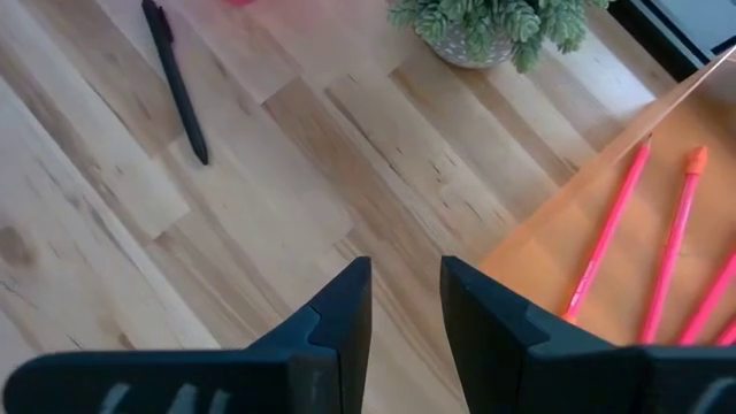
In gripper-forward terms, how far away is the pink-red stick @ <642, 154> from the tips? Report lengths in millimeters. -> 194 millimeters
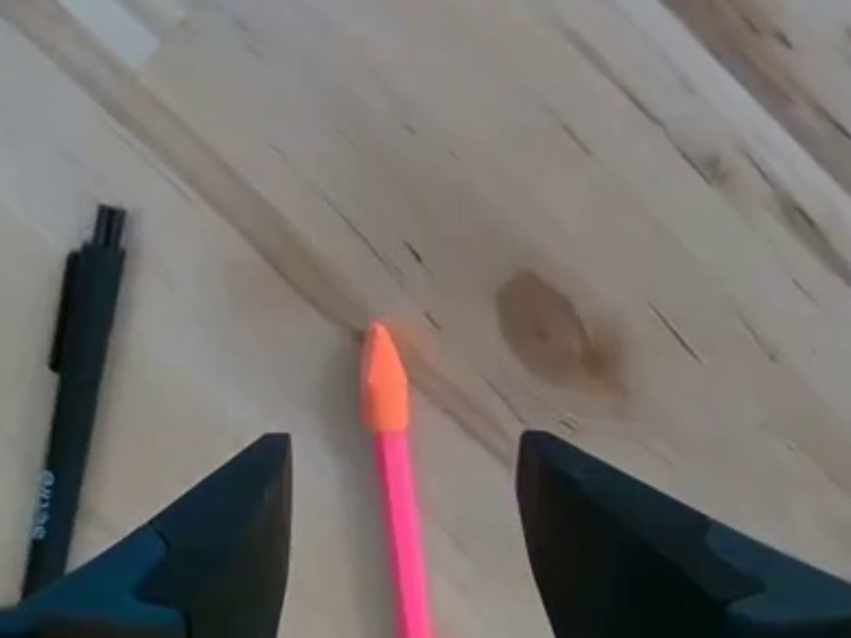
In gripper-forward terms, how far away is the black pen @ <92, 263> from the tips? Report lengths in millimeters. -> 64 millimeters
